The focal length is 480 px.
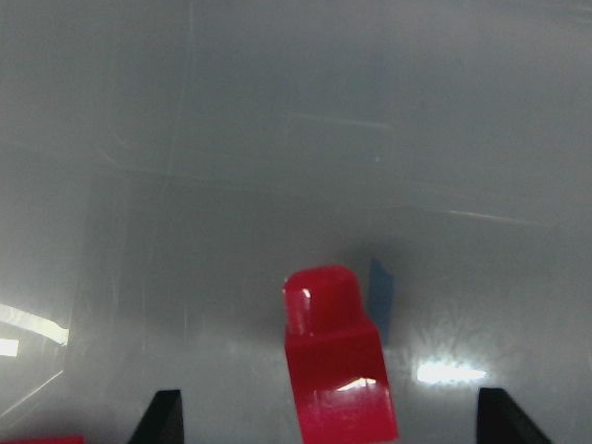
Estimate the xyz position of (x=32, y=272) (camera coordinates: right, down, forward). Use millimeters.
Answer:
(-104, 20, 191)

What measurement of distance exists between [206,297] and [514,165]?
5.22 inches

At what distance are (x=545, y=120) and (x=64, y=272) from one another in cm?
19.9

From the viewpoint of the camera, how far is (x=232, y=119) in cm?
18.9

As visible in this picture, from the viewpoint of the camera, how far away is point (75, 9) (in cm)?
18.7

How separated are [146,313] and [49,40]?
0.113 m

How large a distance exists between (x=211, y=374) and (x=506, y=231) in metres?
0.131

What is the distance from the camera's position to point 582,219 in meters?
0.192

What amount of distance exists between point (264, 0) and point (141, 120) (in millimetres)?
67

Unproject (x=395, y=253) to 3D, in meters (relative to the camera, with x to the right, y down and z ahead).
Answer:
(0.040, 0.012, 0.192)

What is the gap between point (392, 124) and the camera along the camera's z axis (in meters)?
0.190

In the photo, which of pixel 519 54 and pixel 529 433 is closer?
pixel 529 433

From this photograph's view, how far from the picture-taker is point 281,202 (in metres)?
0.191

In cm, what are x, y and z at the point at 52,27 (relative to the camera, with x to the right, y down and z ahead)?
(-9.4, -7.6, 18.7)

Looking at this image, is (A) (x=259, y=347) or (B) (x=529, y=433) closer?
(B) (x=529, y=433)

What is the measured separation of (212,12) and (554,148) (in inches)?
5.70

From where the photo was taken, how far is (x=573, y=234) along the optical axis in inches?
7.59

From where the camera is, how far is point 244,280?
7.56 inches

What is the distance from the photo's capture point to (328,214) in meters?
0.191

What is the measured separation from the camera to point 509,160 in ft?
0.627
